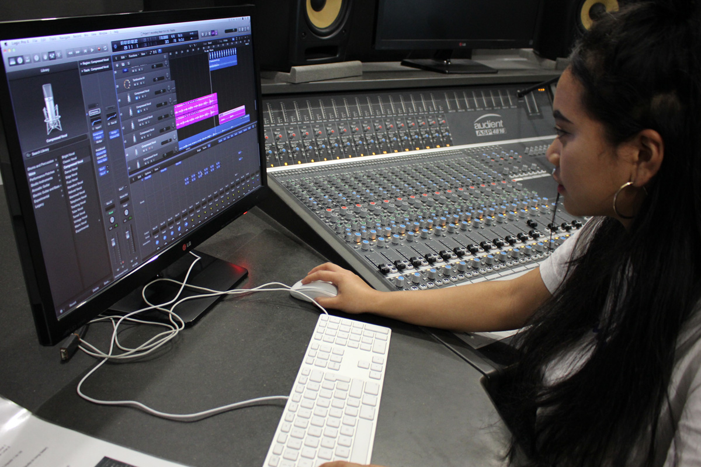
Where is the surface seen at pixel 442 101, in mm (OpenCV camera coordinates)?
(320, -458, 1726)

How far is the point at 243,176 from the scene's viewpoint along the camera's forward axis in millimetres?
1084

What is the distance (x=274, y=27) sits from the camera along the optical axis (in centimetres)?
148

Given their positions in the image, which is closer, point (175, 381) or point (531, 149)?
point (175, 381)

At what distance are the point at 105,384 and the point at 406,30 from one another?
1.42 metres

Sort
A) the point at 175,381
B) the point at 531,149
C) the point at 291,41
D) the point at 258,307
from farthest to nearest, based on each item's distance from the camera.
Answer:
the point at 531,149 → the point at 291,41 → the point at 258,307 → the point at 175,381

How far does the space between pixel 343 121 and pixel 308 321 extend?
0.79m

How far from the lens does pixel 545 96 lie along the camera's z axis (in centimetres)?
195

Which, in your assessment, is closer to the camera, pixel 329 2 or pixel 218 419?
pixel 218 419

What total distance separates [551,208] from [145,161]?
3.42ft

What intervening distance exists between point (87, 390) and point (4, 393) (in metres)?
0.12

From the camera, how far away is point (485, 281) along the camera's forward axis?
3.24 feet

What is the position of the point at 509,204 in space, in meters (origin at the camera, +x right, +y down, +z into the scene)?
(0.42, -0.08, 1.32)

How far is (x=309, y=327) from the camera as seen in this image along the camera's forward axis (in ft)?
2.97

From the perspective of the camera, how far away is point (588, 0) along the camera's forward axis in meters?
1.94

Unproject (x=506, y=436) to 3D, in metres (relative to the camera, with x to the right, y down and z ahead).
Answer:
(0.22, 0.29, 0.70)

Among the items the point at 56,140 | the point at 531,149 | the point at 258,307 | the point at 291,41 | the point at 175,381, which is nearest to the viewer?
the point at 56,140

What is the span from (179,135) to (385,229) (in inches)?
18.9

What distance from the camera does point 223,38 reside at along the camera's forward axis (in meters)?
0.94

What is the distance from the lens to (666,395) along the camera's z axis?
65cm

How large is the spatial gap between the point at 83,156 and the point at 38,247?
0.45ft

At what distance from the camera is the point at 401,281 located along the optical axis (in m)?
0.98

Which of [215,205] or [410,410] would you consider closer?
[410,410]
